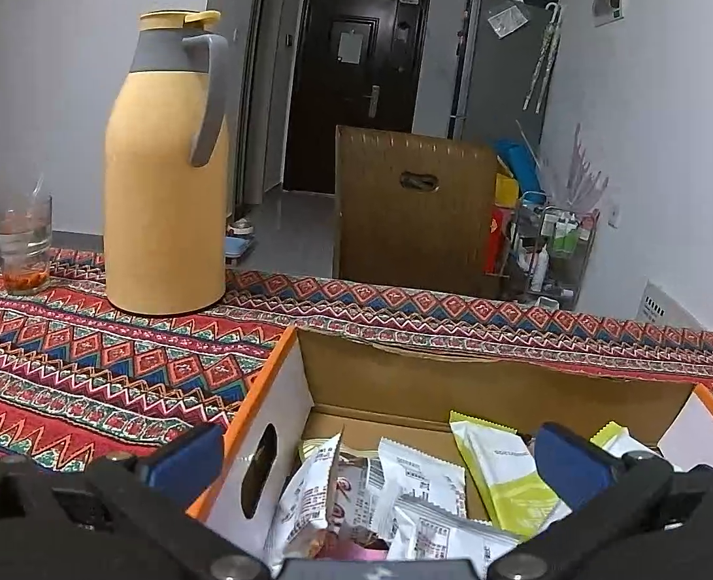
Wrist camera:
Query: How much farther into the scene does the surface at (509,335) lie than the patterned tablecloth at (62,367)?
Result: 6.3 inches
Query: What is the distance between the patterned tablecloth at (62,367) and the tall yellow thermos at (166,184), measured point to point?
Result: 7.7 inches
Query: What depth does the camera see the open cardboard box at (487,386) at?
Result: 13.4 inches
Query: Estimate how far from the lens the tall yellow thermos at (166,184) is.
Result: 17.2 inches
